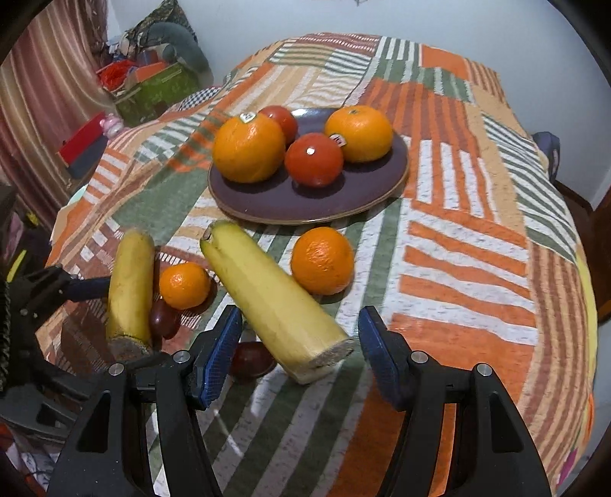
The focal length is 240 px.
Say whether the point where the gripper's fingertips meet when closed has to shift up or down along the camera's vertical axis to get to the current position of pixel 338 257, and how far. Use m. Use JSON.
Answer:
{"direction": "up", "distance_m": 0.034}

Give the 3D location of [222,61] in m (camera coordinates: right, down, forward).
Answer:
(-0.493, -1.230, 1.086)

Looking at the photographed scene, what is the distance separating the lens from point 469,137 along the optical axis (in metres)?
0.215

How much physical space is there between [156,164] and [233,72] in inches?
16.61

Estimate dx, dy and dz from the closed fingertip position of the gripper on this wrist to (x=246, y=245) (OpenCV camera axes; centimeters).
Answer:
(-3.2, -4.1, 0.6)

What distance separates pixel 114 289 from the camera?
0.122 meters

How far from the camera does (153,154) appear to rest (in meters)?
0.297

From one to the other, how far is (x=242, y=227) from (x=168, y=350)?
4.23 inches

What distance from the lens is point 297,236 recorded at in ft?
0.548

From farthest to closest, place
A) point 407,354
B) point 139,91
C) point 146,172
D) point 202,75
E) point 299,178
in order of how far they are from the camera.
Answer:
point 202,75 > point 139,91 > point 146,172 > point 299,178 > point 407,354

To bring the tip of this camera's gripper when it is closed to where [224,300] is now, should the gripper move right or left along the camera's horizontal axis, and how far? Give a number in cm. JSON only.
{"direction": "left", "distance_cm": 4.9}

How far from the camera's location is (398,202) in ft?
0.551

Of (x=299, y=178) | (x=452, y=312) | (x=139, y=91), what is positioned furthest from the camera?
(x=139, y=91)

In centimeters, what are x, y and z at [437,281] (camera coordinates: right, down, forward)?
(8.6, 1.7, 12.8)

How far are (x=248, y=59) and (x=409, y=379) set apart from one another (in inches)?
27.38

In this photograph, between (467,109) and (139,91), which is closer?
(467,109)

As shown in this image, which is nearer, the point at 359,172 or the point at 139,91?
the point at 359,172

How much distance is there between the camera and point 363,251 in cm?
14.8

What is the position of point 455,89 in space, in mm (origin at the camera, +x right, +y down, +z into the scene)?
(287, -300, 282)

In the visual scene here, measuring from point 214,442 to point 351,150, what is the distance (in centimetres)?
22.2

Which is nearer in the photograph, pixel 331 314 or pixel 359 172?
pixel 331 314

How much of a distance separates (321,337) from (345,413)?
0.142 ft

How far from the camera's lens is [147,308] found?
13.2 centimetres

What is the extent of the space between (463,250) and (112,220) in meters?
0.346

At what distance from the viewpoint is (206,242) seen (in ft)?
0.461

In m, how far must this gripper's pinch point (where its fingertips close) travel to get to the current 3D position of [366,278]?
0.046

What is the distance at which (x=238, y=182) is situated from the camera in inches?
7.82
